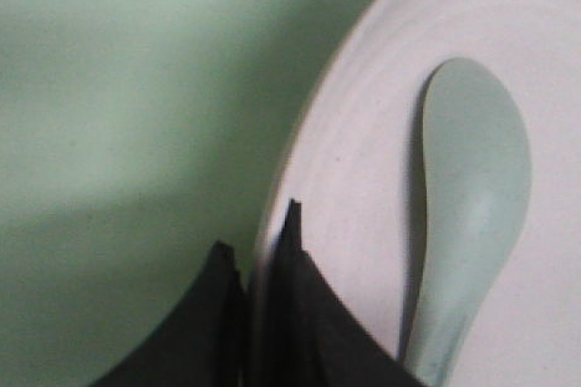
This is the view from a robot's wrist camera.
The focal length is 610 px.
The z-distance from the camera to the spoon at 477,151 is 18.3 cm.
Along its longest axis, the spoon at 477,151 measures 8.3 cm.
